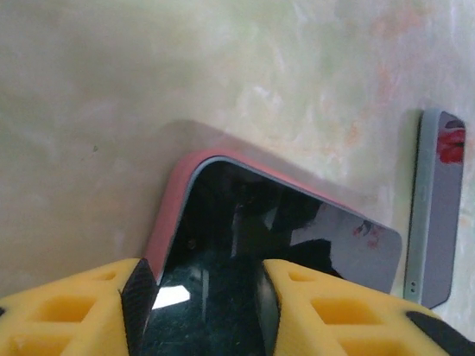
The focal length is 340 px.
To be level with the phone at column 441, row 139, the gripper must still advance 0.150 metres.
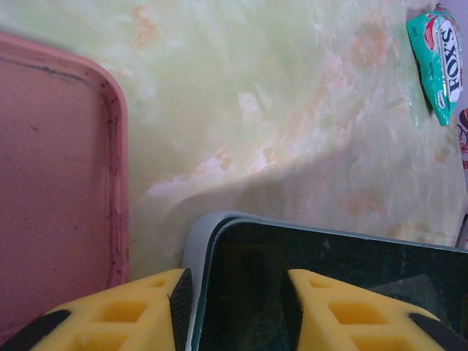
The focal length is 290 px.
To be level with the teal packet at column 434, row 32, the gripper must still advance 0.304 metres.
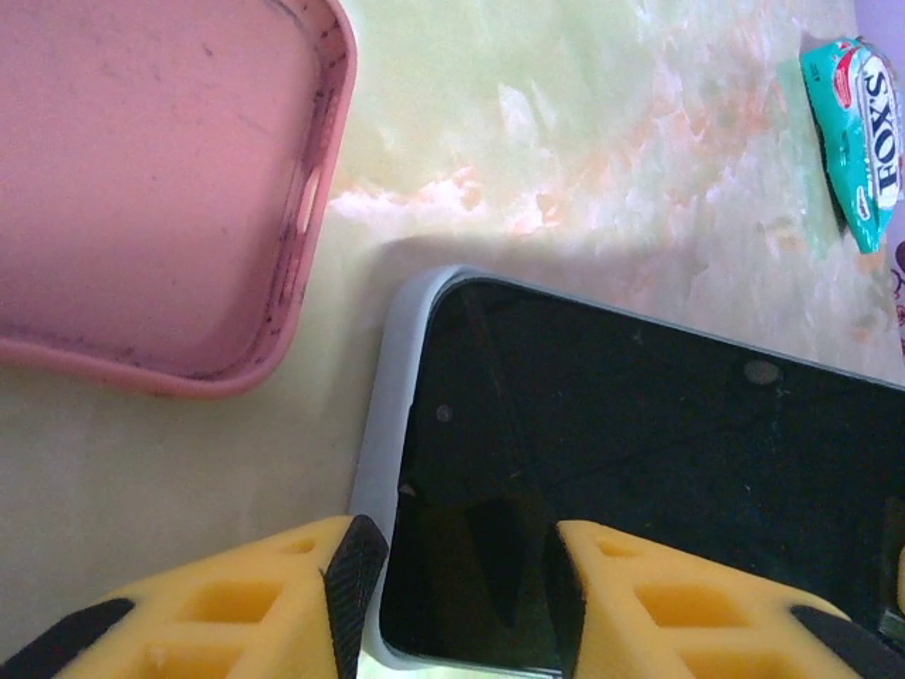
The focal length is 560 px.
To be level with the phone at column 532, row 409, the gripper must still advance 0.021 metres.
